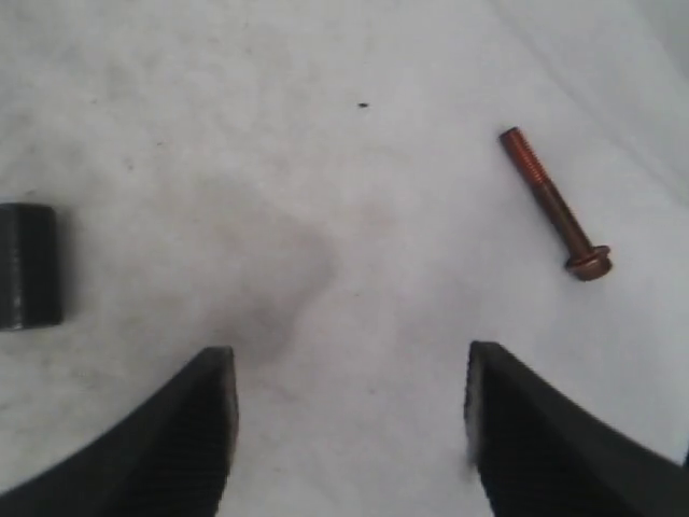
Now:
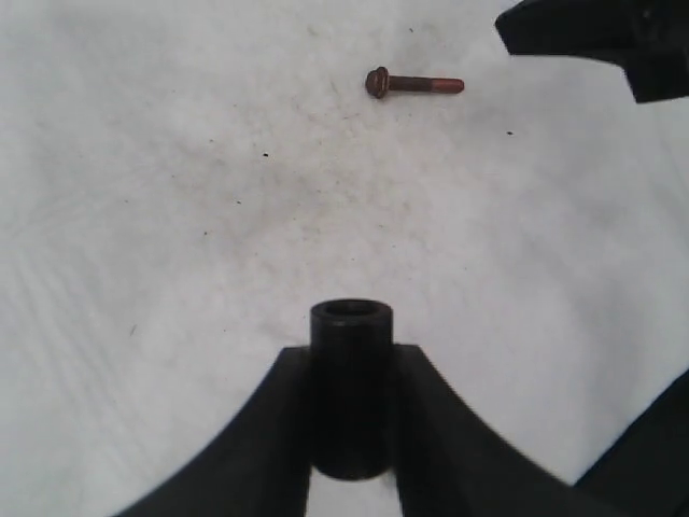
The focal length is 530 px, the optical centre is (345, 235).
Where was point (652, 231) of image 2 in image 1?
[611, 167]
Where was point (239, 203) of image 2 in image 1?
out of view
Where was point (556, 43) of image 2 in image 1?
moved
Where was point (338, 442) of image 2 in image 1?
moved
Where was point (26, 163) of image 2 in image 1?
out of view
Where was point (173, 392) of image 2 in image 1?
out of view
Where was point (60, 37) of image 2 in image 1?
out of view
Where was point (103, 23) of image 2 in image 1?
out of view
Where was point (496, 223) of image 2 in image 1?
[384, 276]
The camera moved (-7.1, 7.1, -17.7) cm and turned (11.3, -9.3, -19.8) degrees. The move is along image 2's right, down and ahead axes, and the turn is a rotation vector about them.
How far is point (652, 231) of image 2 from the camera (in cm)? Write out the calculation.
Same point in image 1: (611, 167)
Lens distortion: small
With the camera's turn undone = (611, 167) rotated by (-11.3, 9.3, 19.8) degrees = (722, 390)
Parallax in y = 390 - 231 = 159 px
Pixels from centre = 390 - 235 = 155 px
Depth = (focal length * move down - pixels from centre * move ahead) / parallax = (530 * 7.1 - 155 * (-17.7)) / 159 = (3763 - (-2743.5)) / 159 = 6506.5 / 159 = 40.9 cm
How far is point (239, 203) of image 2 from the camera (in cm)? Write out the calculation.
Same point in image 1: out of view, so can't triangulate
Estimated depth ≈ 30.9 cm
